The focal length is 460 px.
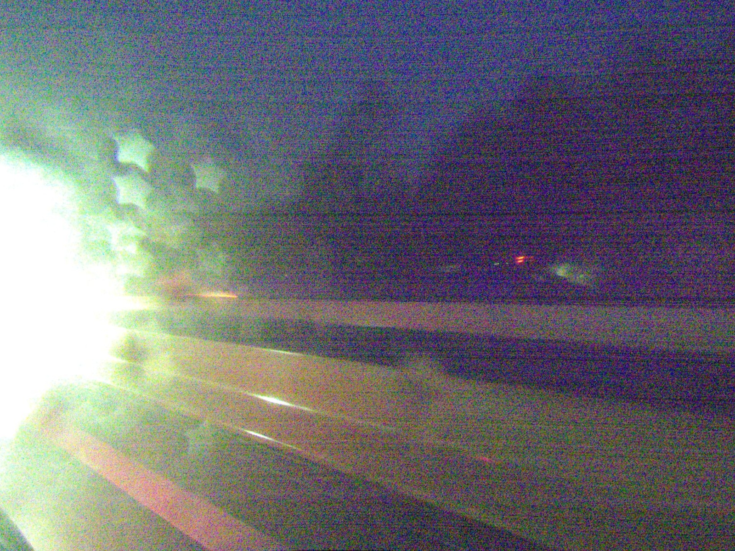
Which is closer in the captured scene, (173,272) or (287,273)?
(287,273)

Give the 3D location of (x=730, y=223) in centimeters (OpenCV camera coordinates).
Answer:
(2021, -284, 2673)

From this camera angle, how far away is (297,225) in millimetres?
2995

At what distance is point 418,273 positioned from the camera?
111 ft

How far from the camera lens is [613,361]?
4.16 m

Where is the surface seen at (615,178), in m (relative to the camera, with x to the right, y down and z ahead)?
(15.20, -5.78, 29.00)

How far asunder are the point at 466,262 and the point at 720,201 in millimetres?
16088

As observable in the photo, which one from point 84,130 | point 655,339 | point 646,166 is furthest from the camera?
point 646,166

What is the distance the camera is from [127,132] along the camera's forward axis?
1.62m

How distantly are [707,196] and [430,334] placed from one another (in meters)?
27.8

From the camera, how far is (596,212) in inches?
1140

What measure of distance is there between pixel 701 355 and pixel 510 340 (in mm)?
1534

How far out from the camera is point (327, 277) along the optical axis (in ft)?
136

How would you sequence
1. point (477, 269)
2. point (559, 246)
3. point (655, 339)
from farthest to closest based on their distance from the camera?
point (477, 269) > point (559, 246) > point (655, 339)

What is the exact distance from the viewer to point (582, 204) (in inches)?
1191

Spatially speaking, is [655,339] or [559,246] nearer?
[655,339]

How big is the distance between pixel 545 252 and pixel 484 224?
5.10 m

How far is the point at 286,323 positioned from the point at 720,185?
78.7ft

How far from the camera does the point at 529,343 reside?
4599mm

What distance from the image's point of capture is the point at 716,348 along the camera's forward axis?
3.75 meters

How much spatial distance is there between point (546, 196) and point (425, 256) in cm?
2920

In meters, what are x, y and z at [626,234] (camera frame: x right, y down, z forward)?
(15.47, -2.40, 28.33)
